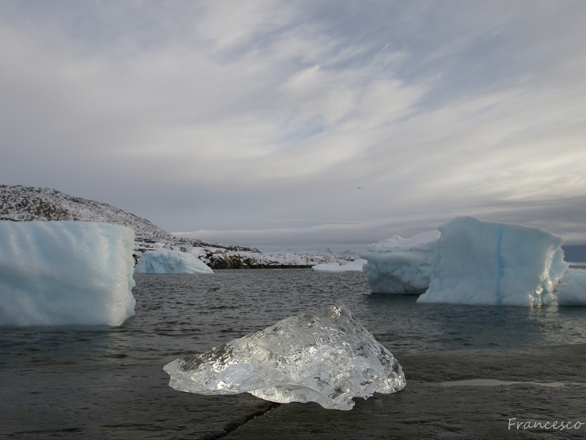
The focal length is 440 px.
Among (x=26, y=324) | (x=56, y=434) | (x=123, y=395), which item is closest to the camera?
(x=56, y=434)

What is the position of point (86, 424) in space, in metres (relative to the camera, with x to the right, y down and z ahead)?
(-1.26, 1.25, 2.55)

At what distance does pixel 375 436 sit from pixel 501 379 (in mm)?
2390

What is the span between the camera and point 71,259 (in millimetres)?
8751

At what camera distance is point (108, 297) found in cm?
898

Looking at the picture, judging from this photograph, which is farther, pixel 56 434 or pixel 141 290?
pixel 141 290

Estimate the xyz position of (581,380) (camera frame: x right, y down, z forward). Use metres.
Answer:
(2.63, 1.49, 4.47)

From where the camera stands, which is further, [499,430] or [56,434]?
[499,430]

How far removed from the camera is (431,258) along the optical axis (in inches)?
780

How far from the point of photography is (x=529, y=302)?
15.4 metres

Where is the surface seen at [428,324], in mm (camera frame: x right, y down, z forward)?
(3008, 2366, 10479)

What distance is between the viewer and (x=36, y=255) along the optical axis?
8683mm

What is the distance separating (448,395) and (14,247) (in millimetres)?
8560

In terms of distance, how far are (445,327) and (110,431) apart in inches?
343

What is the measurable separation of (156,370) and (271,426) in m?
2.23

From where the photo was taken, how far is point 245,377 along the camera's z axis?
3.63 metres

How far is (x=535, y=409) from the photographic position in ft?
10.9

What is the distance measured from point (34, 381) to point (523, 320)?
37.2 ft

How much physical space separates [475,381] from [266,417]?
2.36 m

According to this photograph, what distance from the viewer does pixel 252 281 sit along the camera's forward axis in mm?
33678

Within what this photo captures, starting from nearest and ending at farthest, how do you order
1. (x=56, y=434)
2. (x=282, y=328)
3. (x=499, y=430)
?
(x=56, y=434)
(x=499, y=430)
(x=282, y=328)

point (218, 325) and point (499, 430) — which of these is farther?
point (218, 325)

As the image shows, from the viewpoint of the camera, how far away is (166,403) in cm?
314
